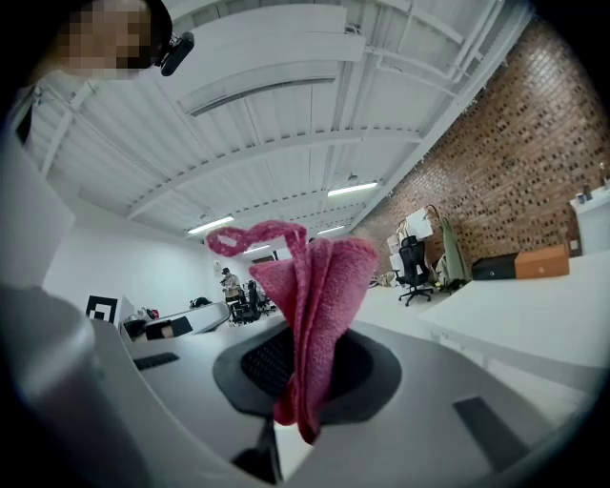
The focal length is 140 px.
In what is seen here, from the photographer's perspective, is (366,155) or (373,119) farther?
(366,155)

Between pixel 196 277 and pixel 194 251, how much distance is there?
837 millimetres

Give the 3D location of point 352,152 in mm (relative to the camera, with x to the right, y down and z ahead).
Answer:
(819, -1754, 2372)

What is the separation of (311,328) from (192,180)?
266.9 centimetres

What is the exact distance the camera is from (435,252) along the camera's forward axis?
2.38 meters

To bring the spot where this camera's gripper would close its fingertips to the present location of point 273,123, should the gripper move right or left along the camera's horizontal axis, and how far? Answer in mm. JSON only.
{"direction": "left", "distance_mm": 454}

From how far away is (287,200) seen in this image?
3.53 m

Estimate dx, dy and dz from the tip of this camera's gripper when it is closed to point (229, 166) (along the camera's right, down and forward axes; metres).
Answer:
(-1.151, -1.202, 1.680)

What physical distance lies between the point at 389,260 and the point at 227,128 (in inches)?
194.77

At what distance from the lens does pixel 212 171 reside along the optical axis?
174.5cm

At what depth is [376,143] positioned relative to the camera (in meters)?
2.20

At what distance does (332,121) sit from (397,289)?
12.374 ft

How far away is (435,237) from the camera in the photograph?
2.33 m

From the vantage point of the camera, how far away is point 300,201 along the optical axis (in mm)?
3553

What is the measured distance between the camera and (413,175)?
2.47 metres

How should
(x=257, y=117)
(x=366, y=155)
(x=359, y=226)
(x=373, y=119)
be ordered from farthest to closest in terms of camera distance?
(x=359, y=226)
(x=366, y=155)
(x=373, y=119)
(x=257, y=117)

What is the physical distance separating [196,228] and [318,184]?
3003mm

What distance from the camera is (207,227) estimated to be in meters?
2.84

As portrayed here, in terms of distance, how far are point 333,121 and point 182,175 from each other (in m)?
2.45

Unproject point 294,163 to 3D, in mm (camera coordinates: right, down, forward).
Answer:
(-265, -1476, 2387)

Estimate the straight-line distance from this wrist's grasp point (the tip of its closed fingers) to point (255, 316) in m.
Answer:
3.31

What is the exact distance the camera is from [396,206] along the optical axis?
3294mm

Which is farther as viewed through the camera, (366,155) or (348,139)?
(366,155)

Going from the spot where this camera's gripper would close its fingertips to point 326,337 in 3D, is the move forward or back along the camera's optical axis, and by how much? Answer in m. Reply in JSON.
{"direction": "back", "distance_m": 0.027}

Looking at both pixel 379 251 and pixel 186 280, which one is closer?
pixel 186 280

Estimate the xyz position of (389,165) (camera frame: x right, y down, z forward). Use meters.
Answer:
(1.940, -1.918, 2.933)

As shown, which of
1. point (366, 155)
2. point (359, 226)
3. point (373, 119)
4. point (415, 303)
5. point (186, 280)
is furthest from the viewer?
point (359, 226)
